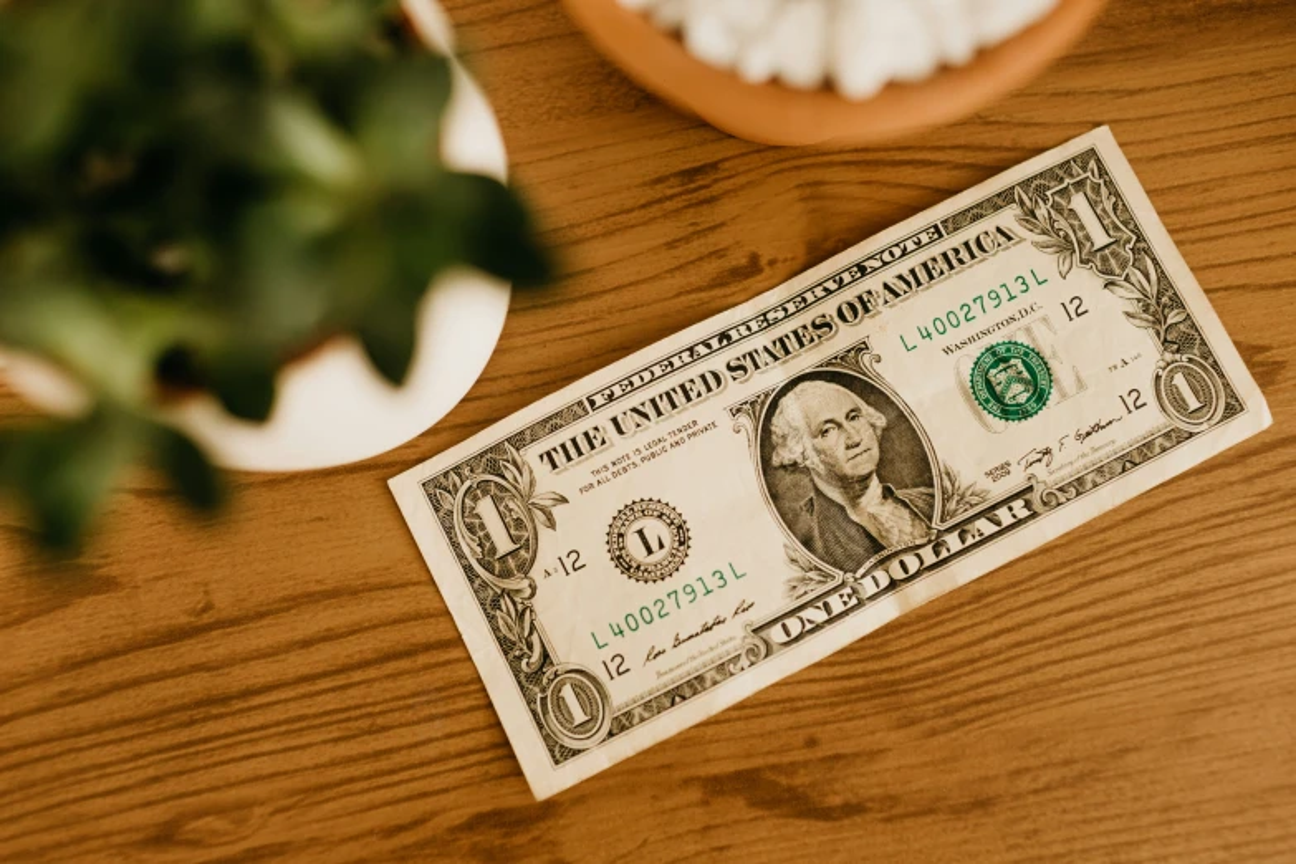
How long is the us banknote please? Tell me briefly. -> 15.5 cm.
